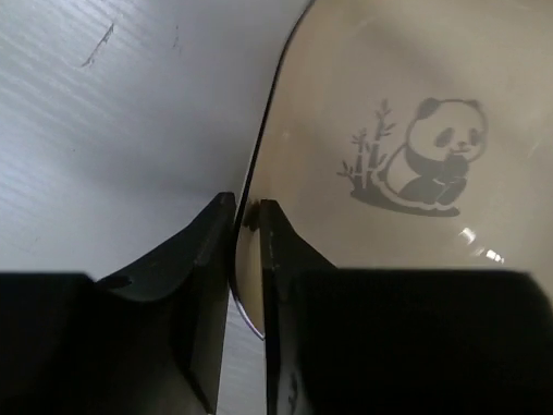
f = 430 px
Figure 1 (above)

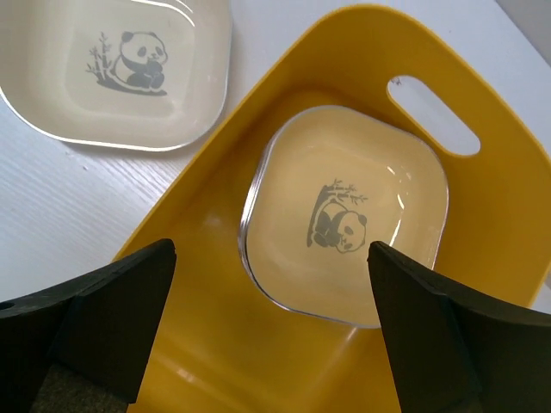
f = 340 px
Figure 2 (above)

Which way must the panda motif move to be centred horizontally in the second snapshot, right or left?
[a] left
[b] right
[b] right
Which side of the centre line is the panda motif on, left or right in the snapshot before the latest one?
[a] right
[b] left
[a] right
